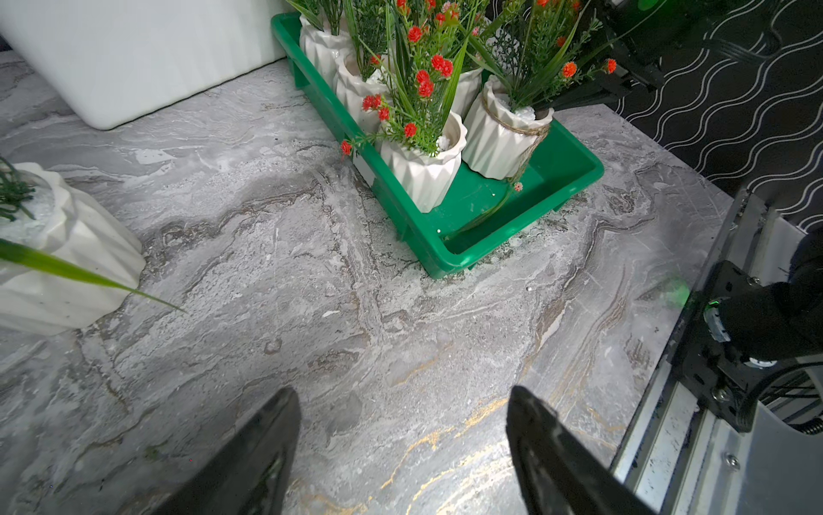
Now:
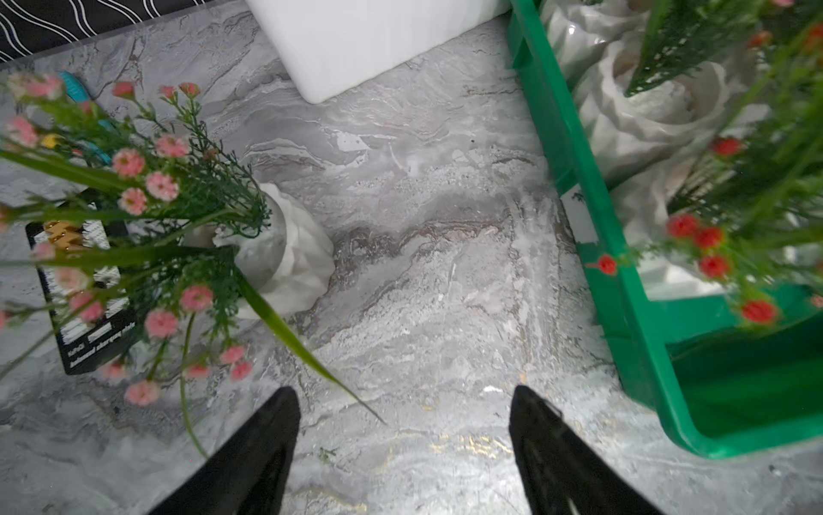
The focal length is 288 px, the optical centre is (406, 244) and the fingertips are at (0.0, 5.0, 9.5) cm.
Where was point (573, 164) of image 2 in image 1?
[340, 125]
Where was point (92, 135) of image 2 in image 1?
out of view
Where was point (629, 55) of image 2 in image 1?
[352, 55]
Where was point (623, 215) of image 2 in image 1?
[378, 146]
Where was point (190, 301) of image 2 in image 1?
out of view
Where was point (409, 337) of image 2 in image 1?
[241, 299]
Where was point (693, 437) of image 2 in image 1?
[450, 257]
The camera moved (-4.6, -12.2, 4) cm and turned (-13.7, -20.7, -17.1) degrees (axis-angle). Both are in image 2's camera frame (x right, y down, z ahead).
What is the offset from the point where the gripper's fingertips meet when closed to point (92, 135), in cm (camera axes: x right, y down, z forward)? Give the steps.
Same point in image 1: out of view, so can't triangulate
Depth ≈ 11.9 cm
Right of the camera ≈ -13.0 cm
Down from the camera ≈ -4.2 cm
Offset = (right, down, depth) − fingertips = (-13.0, -4.2, 11.9) − (0.0, 5.0, 9.5) = (-13.0, -9.2, 2.4) cm
Between the fingers? no
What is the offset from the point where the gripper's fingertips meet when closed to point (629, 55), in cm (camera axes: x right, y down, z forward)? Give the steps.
Same point in image 1: (352, 55)
Lens distortion: small, but non-square pixels can throw off triangulation
Depth ≈ 20.6 cm
Right of the camera ≈ 16.0 cm
Down from the camera ≈ -12.6 cm
Offset = (right, down, depth) − fingertips = (16.0, -12.6, 20.6) − (0.0, 5.0, 9.5) = (16.0, -17.6, 11.1) cm
Between the fingers? no
